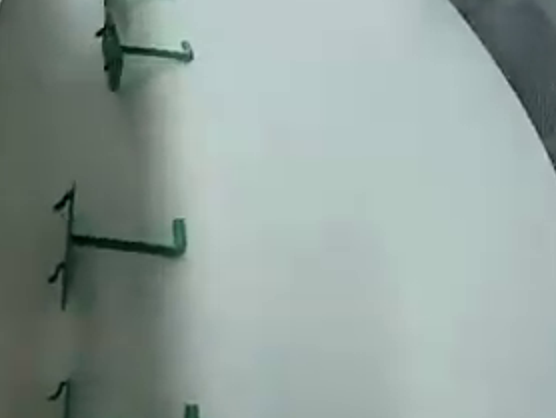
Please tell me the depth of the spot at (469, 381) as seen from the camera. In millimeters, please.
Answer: The spot at (469, 381) lies at roughly 155 millimeters from the camera.
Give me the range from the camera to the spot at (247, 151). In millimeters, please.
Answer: The distance between the lens and the spot at (247, 151) is 174 millimeters.
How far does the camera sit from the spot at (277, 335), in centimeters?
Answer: Relative to the camera, the spot at (277, 335) sits at a depth of 13.9 centimeters.
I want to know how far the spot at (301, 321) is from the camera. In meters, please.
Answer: Measured from the camera, the spot at (301, 321) is 0.144 meters away.
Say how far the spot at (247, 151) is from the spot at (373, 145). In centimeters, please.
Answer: From the spot at (247, 151) to the spot at (373, 145) it is 6.3 centimeters.
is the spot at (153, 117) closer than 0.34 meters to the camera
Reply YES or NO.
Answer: YES.
